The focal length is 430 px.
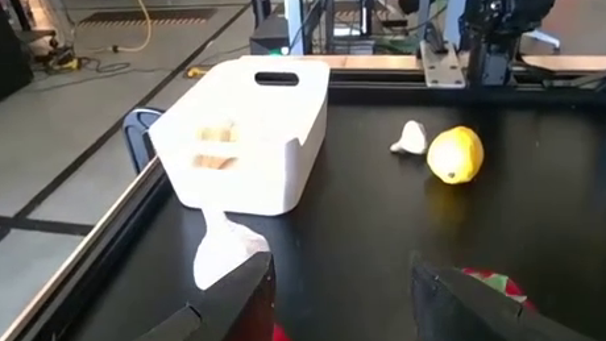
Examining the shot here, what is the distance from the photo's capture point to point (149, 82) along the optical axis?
10.393 ft

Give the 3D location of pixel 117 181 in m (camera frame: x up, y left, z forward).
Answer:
(-0.054, 0.902, 2.089)

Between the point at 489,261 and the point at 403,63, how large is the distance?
0.44 metres

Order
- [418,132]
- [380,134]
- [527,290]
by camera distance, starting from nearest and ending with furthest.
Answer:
[527,290] → [418,132] → [380,134]

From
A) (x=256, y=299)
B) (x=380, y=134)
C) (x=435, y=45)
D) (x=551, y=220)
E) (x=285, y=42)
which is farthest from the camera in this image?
(x=285, y=42)

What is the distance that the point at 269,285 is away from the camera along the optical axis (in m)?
0.09

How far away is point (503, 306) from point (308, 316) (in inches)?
9.82

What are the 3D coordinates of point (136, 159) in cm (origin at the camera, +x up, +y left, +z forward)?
(1.3, 21.9, 56.6)

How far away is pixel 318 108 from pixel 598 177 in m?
0.29

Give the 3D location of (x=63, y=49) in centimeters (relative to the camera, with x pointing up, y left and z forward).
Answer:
(104.3, 206.6, 376.5)

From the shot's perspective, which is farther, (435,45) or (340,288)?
(435,45)

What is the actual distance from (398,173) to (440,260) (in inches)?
5.06

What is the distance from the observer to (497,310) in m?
0.07

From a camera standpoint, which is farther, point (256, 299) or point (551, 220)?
point (551, 220)

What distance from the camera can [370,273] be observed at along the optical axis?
1.106 ft

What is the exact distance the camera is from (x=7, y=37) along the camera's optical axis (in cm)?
314.9

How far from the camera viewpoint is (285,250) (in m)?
0.36

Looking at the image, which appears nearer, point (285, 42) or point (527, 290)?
point (527, 290)

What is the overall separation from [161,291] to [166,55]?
3570mm

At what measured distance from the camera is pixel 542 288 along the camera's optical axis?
0.31m

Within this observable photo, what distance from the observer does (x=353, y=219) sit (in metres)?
0.39

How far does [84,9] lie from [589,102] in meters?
5.51

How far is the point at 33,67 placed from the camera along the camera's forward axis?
3569 millimetres
